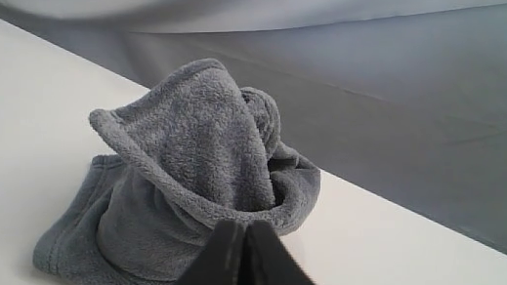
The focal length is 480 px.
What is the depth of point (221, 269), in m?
0.090
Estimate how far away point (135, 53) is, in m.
1.253
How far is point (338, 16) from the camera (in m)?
0.917
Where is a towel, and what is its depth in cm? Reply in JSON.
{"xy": [185, 177], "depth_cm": 37.5}
